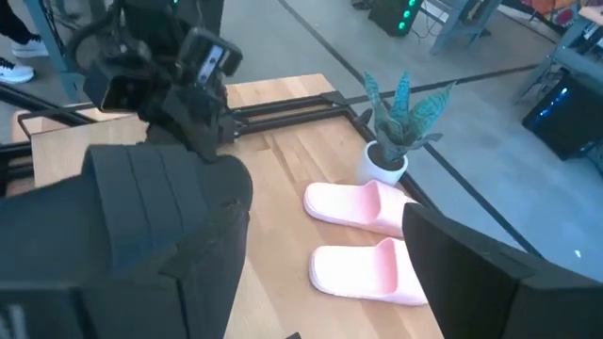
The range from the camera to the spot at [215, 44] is 30 cm.
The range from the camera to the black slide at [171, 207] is 22 cm.
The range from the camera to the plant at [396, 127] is 53 cm.
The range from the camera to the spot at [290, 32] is 311 cm.
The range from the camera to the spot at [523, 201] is 214 cm.
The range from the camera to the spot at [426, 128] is 57 cm.
